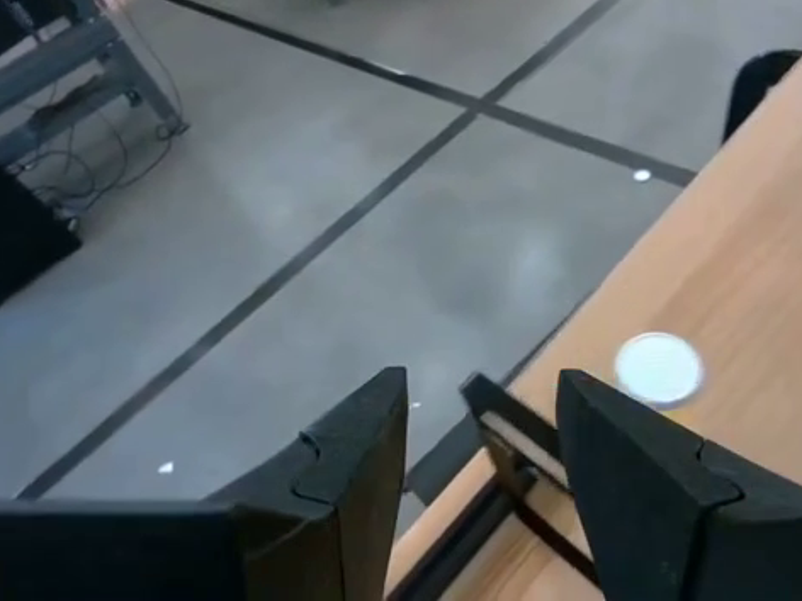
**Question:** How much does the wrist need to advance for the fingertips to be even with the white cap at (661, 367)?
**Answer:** Approx. 76 millimetres.

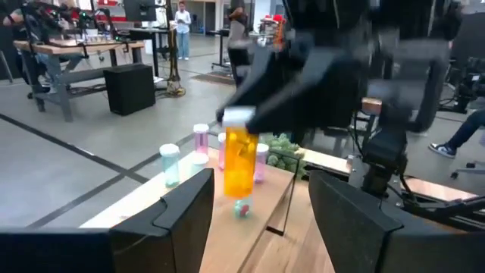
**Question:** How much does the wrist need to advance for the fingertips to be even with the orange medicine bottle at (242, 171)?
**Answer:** Approx. 48 millimetres.

